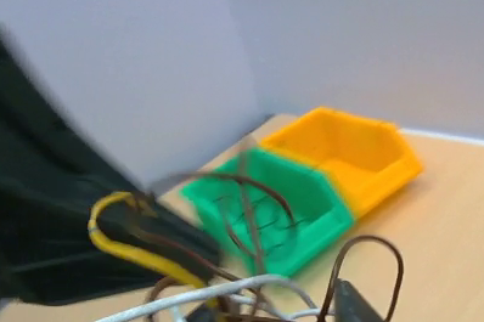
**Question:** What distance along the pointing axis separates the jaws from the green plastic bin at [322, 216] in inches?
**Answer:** 10.7in.

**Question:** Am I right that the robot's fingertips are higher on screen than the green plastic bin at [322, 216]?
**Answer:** No.

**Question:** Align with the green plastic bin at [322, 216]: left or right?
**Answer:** Pretty sure it's right.

